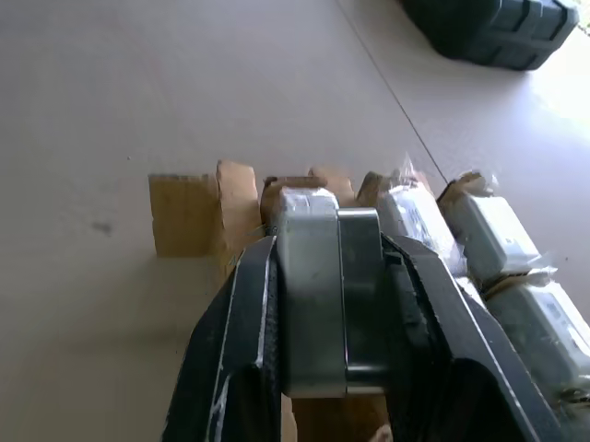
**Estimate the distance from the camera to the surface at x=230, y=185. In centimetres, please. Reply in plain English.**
Its depth is about 15.1 centimeters.

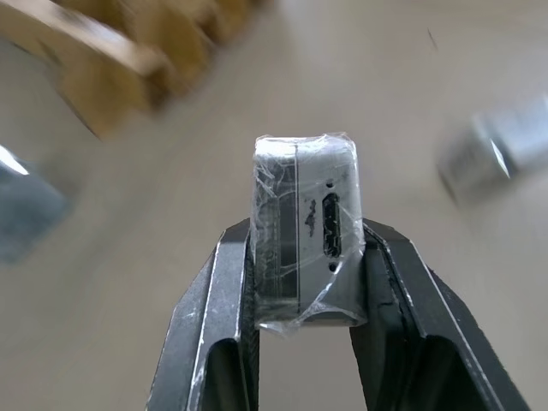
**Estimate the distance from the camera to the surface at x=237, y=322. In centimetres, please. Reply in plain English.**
Its depth is about 6.0 centimeters.

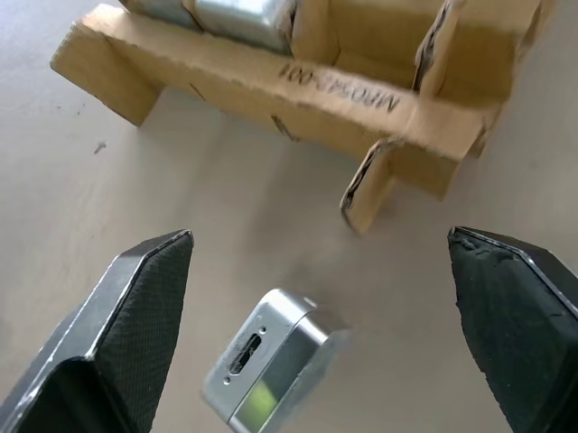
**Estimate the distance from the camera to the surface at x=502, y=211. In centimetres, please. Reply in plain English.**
Its depth is about 11.5 centimeters.

